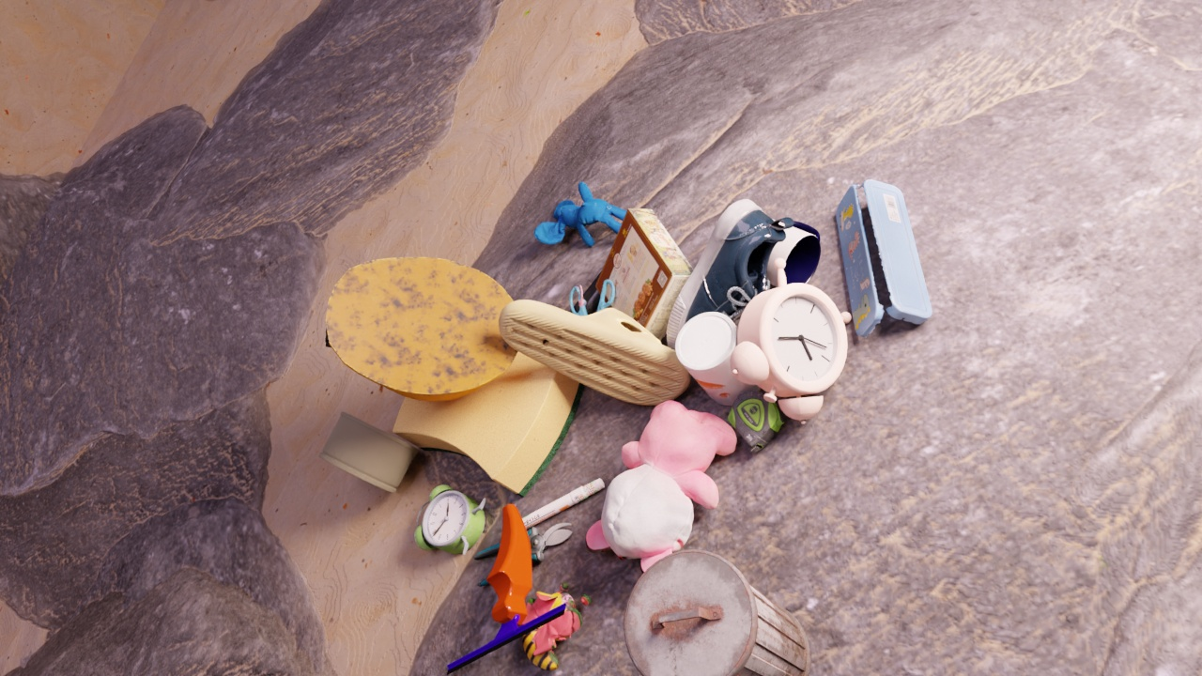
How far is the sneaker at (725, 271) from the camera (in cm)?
108.8
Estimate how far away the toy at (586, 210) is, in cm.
133.5
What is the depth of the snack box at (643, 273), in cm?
118.3
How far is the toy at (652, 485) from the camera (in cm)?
104.4
